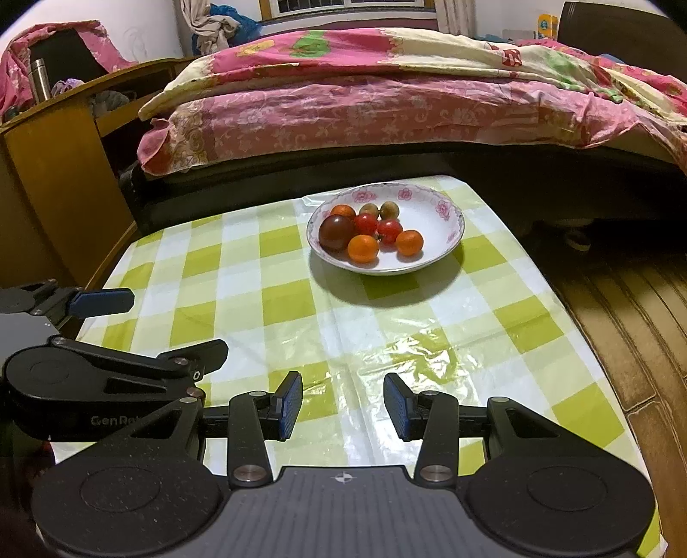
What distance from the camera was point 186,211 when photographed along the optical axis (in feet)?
1.510

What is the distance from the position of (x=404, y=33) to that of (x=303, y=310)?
512mm

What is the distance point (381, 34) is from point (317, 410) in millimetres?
576

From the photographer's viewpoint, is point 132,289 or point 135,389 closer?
point 135,389

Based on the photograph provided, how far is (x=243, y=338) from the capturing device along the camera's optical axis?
11.96 inches

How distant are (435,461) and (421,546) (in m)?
0.025

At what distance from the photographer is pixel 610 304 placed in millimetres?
583

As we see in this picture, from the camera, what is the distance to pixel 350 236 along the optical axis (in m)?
0.346

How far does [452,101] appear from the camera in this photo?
1.286 ft

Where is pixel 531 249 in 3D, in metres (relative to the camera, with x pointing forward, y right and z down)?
(0.744, 0.495, -0.144)

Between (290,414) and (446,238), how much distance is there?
29.6 centimetres

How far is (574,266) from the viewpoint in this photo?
0.683 m

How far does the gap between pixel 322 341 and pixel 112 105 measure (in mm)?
1077

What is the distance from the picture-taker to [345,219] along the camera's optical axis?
13.54 inches

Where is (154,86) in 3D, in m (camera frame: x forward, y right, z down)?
(0.915, -0.804, -0.905)

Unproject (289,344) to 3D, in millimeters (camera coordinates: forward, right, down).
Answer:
(294, -54, 39)

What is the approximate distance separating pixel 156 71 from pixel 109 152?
47.7 cm

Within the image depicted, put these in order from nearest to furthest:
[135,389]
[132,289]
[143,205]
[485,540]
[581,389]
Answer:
1. [485,540]
2. [135,389]
3. [581,389]
4. [132,289]
5. [143,205]

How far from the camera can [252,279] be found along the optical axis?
1.190ft

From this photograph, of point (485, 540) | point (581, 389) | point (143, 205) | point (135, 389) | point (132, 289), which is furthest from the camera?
point (143, 205)

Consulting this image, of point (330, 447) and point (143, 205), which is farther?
point (143, 205)

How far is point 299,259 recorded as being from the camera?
0.379 metres

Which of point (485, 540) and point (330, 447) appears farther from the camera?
point (330, 447)
